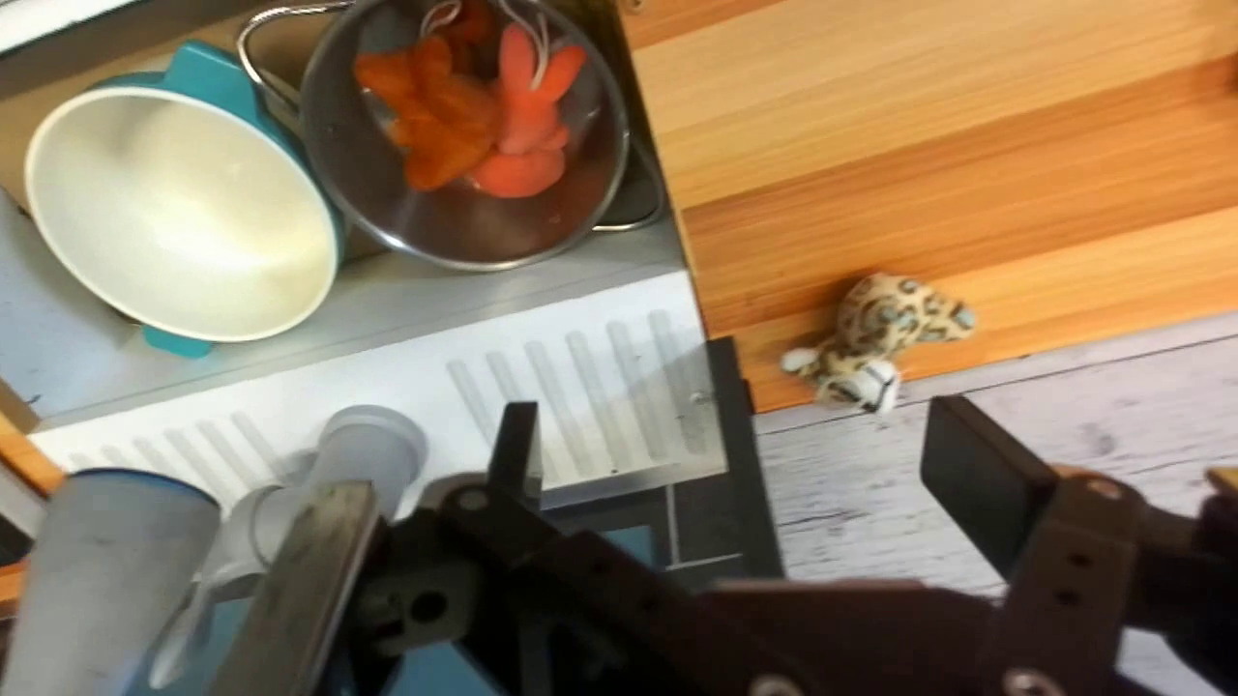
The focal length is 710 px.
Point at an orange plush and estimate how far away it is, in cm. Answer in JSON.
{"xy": [435, 126], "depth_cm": 29.3}
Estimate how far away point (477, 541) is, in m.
0.103
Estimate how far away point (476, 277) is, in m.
0.334
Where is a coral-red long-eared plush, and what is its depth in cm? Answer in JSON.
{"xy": [531, 120], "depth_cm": 30.9}
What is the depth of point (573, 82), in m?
0.299
